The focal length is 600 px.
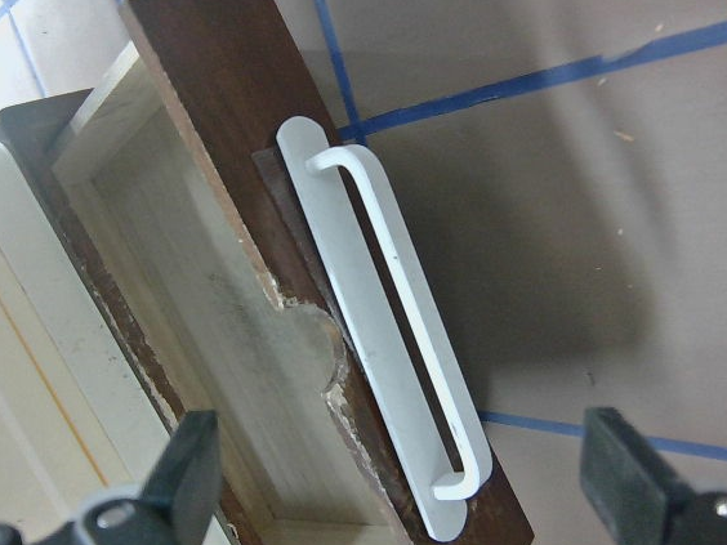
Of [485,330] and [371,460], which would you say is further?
[485,330]

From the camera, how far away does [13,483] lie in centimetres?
28.1

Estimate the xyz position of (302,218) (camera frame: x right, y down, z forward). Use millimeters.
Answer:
(-27, -24, 263)

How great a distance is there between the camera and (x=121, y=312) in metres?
0.325

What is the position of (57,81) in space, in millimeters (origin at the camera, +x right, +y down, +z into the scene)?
(-334, -209, 653)

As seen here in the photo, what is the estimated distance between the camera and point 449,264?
431mm

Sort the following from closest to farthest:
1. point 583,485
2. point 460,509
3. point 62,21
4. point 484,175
point 583,485
point 460,509
point 484,175
point 62,21

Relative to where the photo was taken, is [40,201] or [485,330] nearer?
[40,201]

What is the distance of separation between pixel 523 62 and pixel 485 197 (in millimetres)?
87

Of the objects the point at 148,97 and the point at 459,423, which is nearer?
the point at 459,423

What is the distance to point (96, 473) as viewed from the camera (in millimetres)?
302

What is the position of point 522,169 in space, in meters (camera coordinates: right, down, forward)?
(0.096, -0.062, 0.366)

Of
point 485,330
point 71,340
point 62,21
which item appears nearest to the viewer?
point 71,340

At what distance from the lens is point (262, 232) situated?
25.0 cm

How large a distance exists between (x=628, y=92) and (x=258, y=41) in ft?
0.615

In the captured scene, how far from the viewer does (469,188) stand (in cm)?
39.4

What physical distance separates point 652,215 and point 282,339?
226mm

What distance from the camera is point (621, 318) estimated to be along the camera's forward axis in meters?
0.366

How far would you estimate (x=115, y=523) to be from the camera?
9.5 cm

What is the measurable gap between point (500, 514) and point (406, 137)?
0.241 m

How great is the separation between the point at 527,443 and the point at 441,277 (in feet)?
0.465

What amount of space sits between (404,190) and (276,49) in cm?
17.1

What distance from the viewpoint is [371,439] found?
10.45 inches
